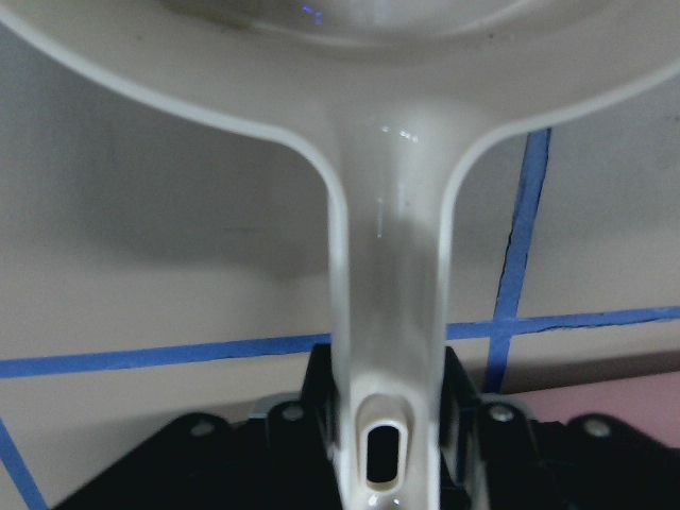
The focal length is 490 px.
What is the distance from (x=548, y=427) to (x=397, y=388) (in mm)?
48

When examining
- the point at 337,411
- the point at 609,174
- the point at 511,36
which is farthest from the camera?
the point at 609,174

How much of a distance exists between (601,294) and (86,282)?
0.710ft

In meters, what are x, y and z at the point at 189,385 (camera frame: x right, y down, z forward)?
(-0.068, 0.058, 0.215)

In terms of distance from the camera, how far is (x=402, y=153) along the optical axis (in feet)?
0.45

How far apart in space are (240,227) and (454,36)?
9.9cm

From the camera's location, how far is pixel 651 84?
122 mm

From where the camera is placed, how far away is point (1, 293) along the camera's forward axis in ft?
0.61

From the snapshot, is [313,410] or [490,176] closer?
[313,410]

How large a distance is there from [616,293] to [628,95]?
125 millimetres

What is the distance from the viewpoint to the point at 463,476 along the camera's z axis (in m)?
0.11

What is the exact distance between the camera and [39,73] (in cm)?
15.4

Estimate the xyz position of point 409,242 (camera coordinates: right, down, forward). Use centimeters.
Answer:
(1.8, -0.3, 13.8)

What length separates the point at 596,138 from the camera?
0.19 metres

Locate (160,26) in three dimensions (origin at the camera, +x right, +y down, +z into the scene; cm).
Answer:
(-5.1, -6.4, 13.7)

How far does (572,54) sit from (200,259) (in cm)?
14.3

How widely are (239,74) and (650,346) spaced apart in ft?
0.74

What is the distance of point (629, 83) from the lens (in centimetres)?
12.3

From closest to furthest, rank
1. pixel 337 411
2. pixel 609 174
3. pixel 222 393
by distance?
pixel 337 411
pixel 609 174
pixel 222 393

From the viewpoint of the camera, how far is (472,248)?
20.1cm

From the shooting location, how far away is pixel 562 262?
0.689ft

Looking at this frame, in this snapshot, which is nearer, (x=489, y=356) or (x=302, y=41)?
(x=302, y=41)
